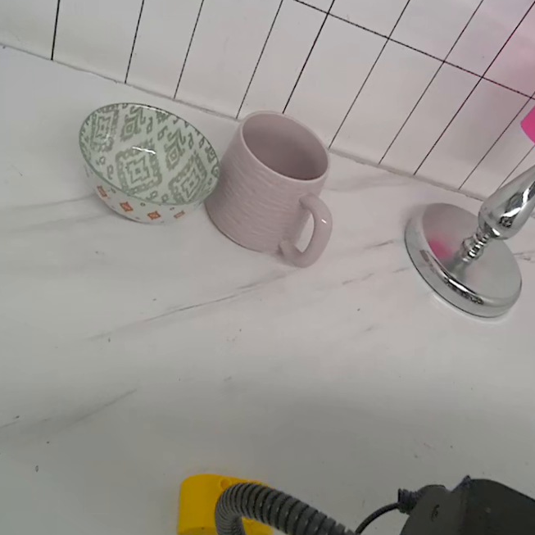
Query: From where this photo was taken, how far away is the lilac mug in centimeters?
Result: 47.6 cm
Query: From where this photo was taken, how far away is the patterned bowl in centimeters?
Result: 48.9 cm
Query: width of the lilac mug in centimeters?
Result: 9.2 cm
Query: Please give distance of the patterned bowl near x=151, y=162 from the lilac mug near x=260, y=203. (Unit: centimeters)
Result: 10.4 cm
